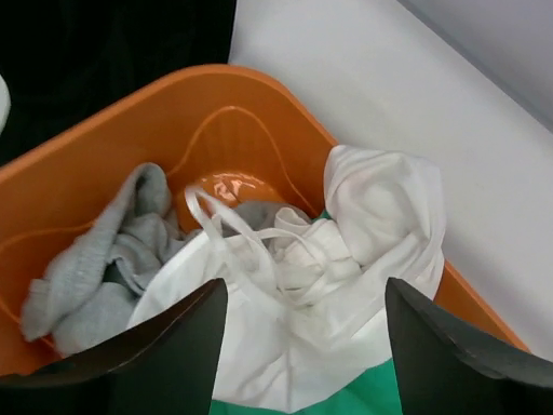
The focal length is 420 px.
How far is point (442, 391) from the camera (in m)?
0.090
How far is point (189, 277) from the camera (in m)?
0.299
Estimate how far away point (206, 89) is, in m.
0.335
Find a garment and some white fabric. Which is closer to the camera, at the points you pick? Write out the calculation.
Garment: at (72, 43), depth ≈ 43.4 cm
White fabric: at (305, 324), depth ≈ 28.8 cm
Comparison: 28.8 < 43.4
Closer: white fabric
